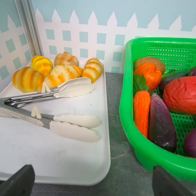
what correction lines the end effector up with the bread rolls @ (27,79)? horizontal and vertical
Answer in a sentence.
Move the gripper 162 mm to the left and 3 mm up.
how far left or right do the fingers have to go to be in line with the green basket @ (126,104)
Tell me briefly.
48 mm to the right, more or less.
What's the image-vertical offset of the green basket @ (126,104) from the gripper's line in the wrist camera? Tell me briefly.
Approximately 15 mm up.
Report the depth value at the bread rolls @ (27,79). Tell me briefly.
About 308 mm.
Work out how far the green basket @ (126,104) is from the camera's viewpoint. Tell me briefly.
Somewhere near 162 mm.
